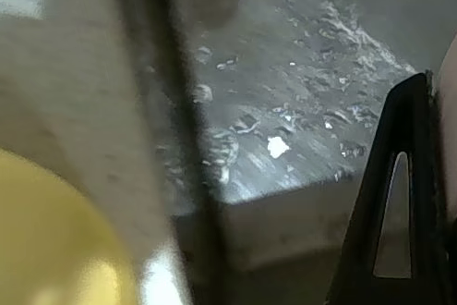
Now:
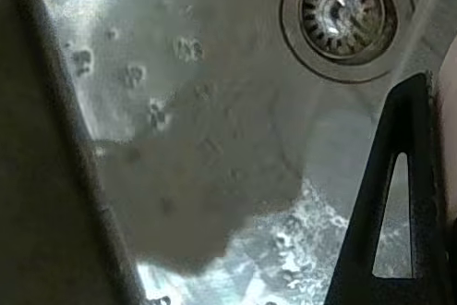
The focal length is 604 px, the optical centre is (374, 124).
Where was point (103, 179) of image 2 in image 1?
out of view
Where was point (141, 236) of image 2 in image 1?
[211, 63]
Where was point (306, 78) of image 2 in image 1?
out of view
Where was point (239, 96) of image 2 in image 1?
out of view
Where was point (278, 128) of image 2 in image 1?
out of view
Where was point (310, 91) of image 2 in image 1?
out of view
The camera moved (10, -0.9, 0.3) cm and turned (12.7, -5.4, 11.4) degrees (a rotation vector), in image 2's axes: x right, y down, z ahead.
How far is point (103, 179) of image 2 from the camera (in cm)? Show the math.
Same point in image 1: out of view, so can't triangulate
Estimated depth: about 46.0 cm
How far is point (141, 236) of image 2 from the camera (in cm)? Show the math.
Same point in image 1: (211, 63)
Lens distortion: small
Corrected for the turn = (211, 63) rotated by (-12.7, 5.4, -11.4) degrees = (274, 224)
Disparity in x = 274 - 141 = 133 px
Pixels from centre = 274 - 374 = -100 px
Depth = (focal length * move right - pixels from centre * move ahead) / disparity = (604 * 10 - (-100) * 0.3) / 133 = (6040 - (-30)) / 133 = 6070 / 133 = 45.6 cm
